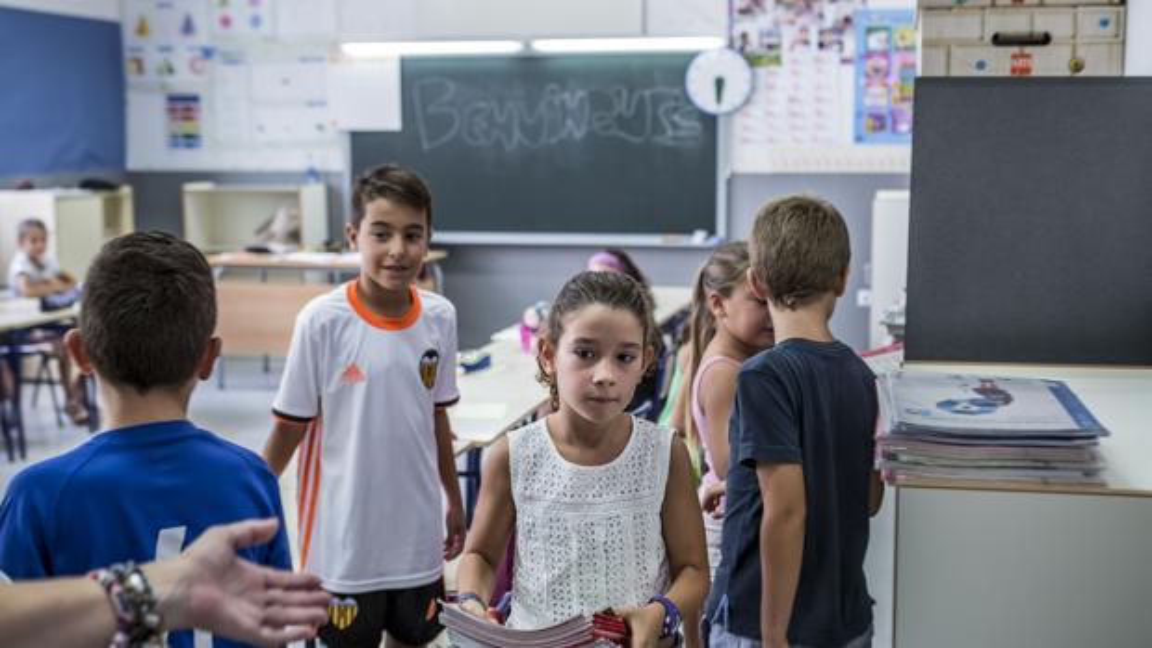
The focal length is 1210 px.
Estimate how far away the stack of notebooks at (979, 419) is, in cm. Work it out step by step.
Opposite edges: (879, 430), (1110, 433)
Actual size: about 31.2 cm
Size in the image = sqrt((1110 - 879)^2 + (433 - 430)^2) = 231 px
Depth = focal length * actual size / size in the image = 1210 * 31.2 / 231 = 163.4 cm
